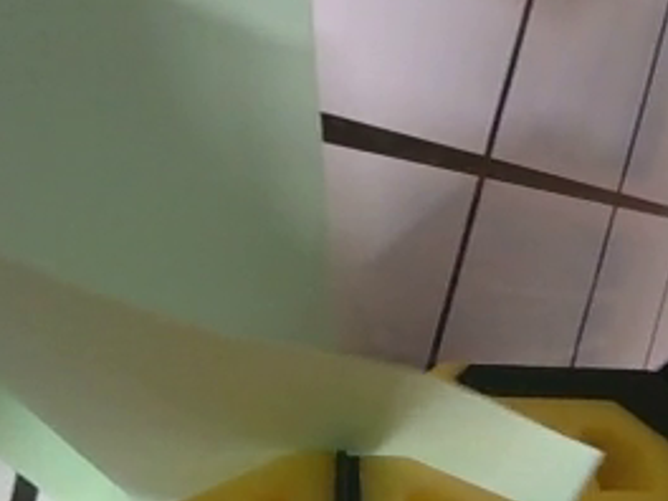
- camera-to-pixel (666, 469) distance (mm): 151
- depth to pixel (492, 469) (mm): 116
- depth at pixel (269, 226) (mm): 132
